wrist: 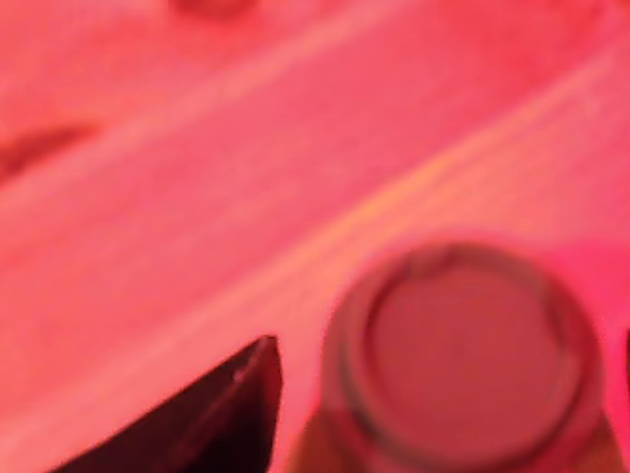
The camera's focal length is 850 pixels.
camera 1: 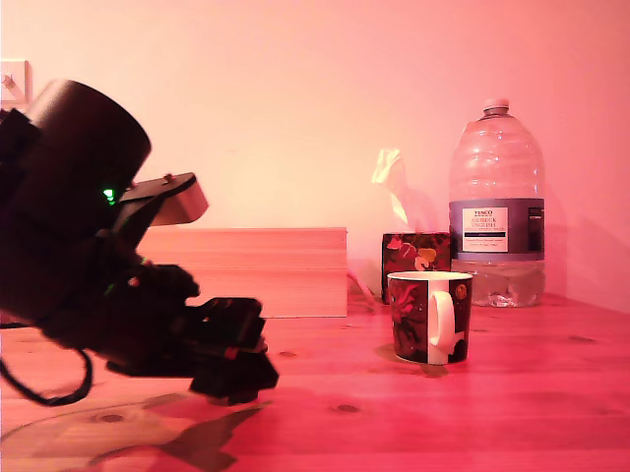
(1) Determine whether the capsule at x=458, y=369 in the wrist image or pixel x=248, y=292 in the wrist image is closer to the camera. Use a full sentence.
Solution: Out of the capsule at x=458, y=369 in the wrist image and pixel x=248, y=292 in the wrist image, closest to the camera is the capsule at x=458, y=369 in the wrist image.
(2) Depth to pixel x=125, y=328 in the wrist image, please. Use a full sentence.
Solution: Pixel x=125, y=328 in the wrist image lies at roughly 0.158 m from the camera.
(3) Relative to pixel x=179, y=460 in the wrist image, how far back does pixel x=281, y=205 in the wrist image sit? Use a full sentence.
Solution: The distance from the camera to pixel x=281, y=205 in the wrist image exceeds that to pixel x=179, y=460 in the wrist image by 0.074 m.
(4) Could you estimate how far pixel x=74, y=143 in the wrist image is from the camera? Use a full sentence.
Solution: Pixel x=74, y=143 in the wrist image sits 0.182 m from the camera.
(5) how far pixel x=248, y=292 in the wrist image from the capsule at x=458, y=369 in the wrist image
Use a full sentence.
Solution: A string stretched from pixel x=248, y=292 in the wrist image to the capsule at x=458, y=369 in the wrist image would measure 0.064 m.
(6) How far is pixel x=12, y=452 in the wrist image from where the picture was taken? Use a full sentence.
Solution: The estimated depth of pixel x=12, y=452 in the wrist image from the camera is 0.148 m.
